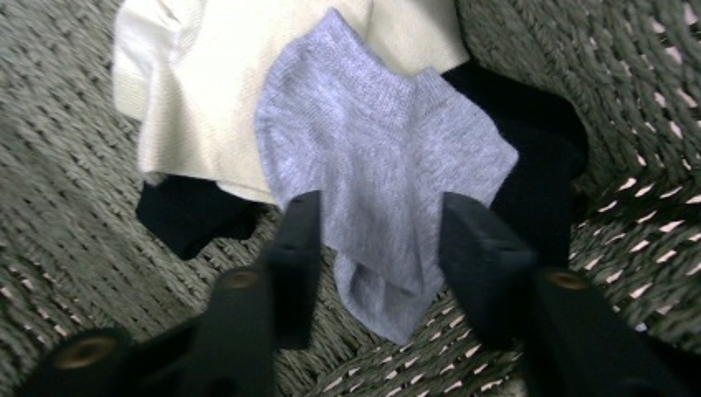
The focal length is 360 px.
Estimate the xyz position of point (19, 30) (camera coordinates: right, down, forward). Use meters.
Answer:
(-0.147, -0.075, 0.160)

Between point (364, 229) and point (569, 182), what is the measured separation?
0.235 feet

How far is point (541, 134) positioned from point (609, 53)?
0.036 meters

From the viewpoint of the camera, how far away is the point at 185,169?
135mm

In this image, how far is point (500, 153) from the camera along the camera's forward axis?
125mm

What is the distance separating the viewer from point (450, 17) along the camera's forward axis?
0.144m

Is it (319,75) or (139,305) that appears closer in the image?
(319,75)

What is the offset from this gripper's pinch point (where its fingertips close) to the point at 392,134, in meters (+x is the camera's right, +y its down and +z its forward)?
(0.005, -0.027, 0.001)

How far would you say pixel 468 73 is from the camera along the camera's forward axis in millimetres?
143

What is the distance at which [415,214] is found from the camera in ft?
0.372

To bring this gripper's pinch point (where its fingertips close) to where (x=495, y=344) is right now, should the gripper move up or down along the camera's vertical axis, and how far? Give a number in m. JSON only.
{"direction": "down", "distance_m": 0.025}

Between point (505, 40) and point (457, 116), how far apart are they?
0.187 feet

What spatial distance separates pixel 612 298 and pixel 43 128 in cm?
24.2

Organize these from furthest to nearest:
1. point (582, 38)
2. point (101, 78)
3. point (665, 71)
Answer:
point (101, 78) → point (582, 38) → point (665, 71)

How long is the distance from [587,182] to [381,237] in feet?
0.374

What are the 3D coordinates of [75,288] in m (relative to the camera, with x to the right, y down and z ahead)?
(-0.141, 0.047, 0.183)

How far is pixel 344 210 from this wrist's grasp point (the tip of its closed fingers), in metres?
0.013

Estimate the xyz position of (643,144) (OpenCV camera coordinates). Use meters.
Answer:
(0.115, -0.021, 0.139)

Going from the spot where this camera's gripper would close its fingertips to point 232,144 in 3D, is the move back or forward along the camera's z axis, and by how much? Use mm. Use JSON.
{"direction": "forward", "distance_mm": 24}

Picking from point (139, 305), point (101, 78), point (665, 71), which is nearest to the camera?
point (665, 71)

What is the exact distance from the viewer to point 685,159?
0.414 feet

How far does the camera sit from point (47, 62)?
0.529 ft

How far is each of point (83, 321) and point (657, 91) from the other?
261 mm

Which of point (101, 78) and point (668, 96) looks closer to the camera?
point (668, 96)

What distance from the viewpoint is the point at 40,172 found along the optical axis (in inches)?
6.77

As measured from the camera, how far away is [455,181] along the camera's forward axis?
4.89 inches

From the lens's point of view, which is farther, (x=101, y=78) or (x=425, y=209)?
(x=101, y=78)
